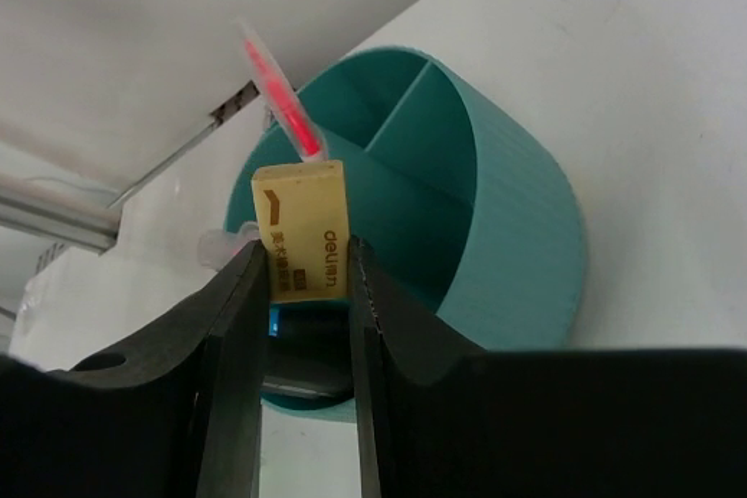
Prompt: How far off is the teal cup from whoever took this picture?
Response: 17.8 cm.

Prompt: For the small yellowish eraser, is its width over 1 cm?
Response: Yes.

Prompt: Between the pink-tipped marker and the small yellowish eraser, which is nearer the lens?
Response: The small yellowish eraser.

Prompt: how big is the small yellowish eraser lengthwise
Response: 3.4 cm.

